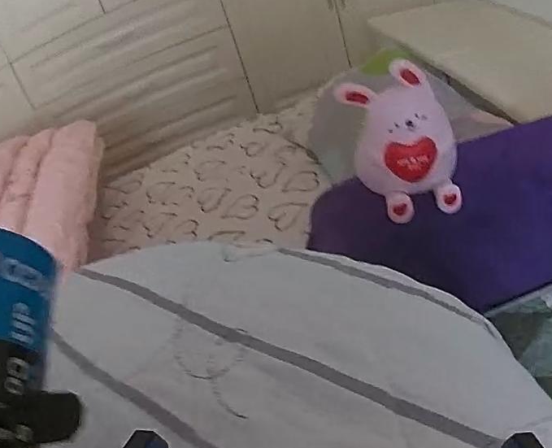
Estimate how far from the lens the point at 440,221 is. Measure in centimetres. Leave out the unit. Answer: 51.9
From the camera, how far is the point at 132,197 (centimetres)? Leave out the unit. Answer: 139.3
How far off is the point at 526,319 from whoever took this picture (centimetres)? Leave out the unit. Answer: 59.2
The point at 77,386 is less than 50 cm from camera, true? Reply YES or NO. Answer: YES
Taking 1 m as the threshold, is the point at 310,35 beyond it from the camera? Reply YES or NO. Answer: YES
